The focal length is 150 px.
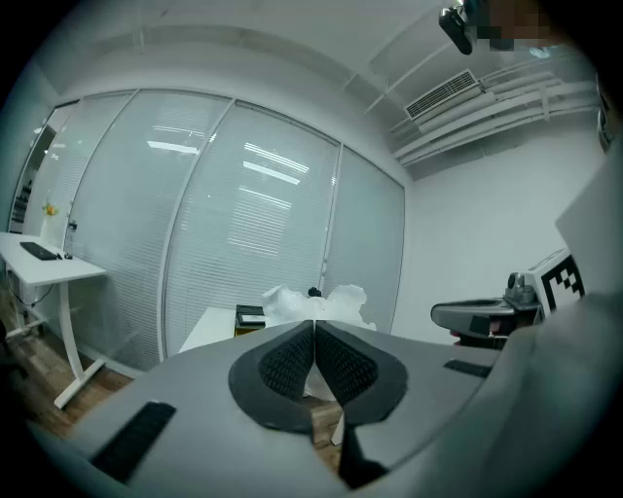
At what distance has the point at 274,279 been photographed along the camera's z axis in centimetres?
96.5

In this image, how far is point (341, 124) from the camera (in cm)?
131.8

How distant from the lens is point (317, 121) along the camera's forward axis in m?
1.189

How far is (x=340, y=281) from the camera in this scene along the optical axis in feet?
3.918

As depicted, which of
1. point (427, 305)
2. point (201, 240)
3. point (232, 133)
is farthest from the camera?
point (427, 305)

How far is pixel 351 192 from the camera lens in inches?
51.58

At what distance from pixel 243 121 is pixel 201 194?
696mm

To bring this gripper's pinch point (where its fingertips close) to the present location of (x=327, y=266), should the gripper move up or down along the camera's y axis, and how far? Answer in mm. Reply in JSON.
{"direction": "down", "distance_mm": 93}

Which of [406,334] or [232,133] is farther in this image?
[406,334]

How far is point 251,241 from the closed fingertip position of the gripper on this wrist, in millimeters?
899

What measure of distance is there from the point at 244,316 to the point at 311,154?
128.0cm

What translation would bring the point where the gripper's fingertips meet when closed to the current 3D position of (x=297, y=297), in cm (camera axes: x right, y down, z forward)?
(-2.1, -1.1, 1.5)

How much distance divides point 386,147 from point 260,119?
1652 mm

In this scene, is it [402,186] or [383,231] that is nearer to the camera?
[383,231]

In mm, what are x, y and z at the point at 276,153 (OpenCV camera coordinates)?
(-273, -737, 1001)

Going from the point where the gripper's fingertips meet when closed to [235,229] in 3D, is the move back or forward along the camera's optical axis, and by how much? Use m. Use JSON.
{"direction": "forward", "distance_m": 0.754}

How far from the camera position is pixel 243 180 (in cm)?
89.3

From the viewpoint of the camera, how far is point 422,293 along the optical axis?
4.426 feet

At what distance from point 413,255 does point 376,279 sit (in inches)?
25.62

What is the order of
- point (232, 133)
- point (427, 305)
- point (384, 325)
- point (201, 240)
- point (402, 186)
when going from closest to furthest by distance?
point (201, 240) < point (232, 133) < point (427, 305) < point (384, 325) < point (402, 186)

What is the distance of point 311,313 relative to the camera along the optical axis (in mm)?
120

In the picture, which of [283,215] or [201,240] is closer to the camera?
[201,240]

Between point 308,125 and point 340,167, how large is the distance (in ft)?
1.638

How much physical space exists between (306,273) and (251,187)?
724mm

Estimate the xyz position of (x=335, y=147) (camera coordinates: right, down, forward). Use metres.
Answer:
(0.224, -0.991, 1.261)

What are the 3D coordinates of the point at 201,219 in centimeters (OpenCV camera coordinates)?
(-68.0, -18.0, 77.2)

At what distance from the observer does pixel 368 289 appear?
4.387ft
